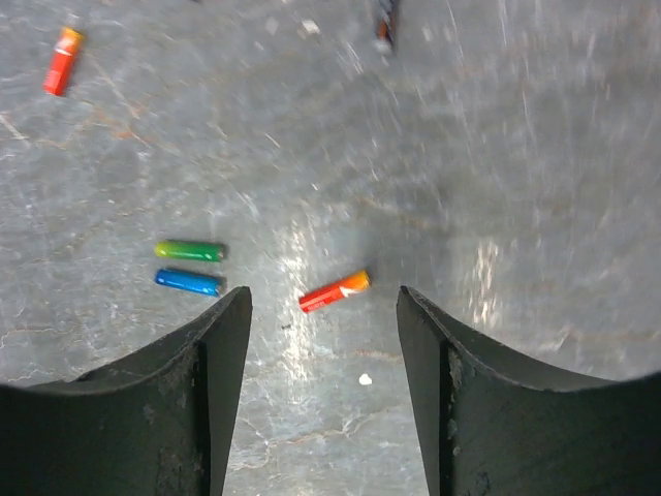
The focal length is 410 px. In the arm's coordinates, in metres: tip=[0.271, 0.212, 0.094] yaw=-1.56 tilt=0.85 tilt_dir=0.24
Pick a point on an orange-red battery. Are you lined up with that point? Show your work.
Orange-red battery: at (356, 283)
Where the gripper would land if lowered vertically: (358, 272)
Error right in the picture ≈ -0.001 m
Error up in the picture ≈ -0.006 m
Picture right, in the arm's axes = (cos(yaw), sin(yaw)) = (cos(-1.56), sin(-1.56)) = (0.011, -1.000)
Picture up, in the arm's axes = (-sin(yaw), cos(yaw)) = (1.000, 0.011)
Move = error right × picture right + error up × picture up = -0.001 × (0.011, -1.000) + (-0.006) × (1.000, 0.011) = (-0.006, 0.001) m
Target = tip + move = (0.271, 0.212) + (-0.006, 0.001) = (0.265, 0.213) m
Length of the move = √((-0.006)² + 0.001²) = 0.006 m
Lined up (within 0.02 m)? 0.006 < 0.02, so yes
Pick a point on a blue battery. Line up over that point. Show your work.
Blue battery: at (196, 283)
Where the gripper would land if lowered vertically: (358, 272)
Error right in the picture ≈ -0.099 m
Error up in the picture ≈ -0.009 m
Picture right, in the arm's axes = (cos(yaw), sin(yaw)) = (cos(-1.56), sin(-1.56)) = (0.011, -1.000)
Picture up, in the arm's axes = (-sin(yaw), cos(yaw)) = (1.000, 0.011)
Move = error right × picture right + error up × picture up = -0.099 × (0.011, -1.000) + (-0.009) × (1.000, 0.011) = (-0.010, 0.099) m
Target = tip + move = (0.271, 0.212) + (-0.010, 0.099) = (0.261, 0.311) m
Length of the move = √((-0.010)² + 0.099²) = 0.100 m
Already lined up (within 0.02 m)? 0.100 ≥ 0.02, so no
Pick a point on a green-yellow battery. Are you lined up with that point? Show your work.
Green-yellow battery: at (187, 250)
Where the gripper would land if lowered vertically: (358, 272)
Error right in the picture ≈ -0.104 m
Error up in the picture ≈ 0.011 m
Picture right, in the arm's axes = (cos(yaw), sin(yaw)) = (cos(-1.56), sin(-1.56)) = (0.011, -1.000)
Picture up, in the arm's axes = (-sin(yaw), cos(yaw)) = (1.000, 0.011)
Move = error right × picture right + error up × picture up = -0.104 × (0.011, -1.000) + 0.011 × (1.000, 0.011) = (0.010, 0.104) m
Target = tip + move = (0.271, 0.212) + (0.010, 0.104) = (0.281, 0.316) m
Length of the move = √(0.010² + 0.104²) = 0.104 m
Lined up (within 0.02 m)? 0.104 ≥ 0.02, so no
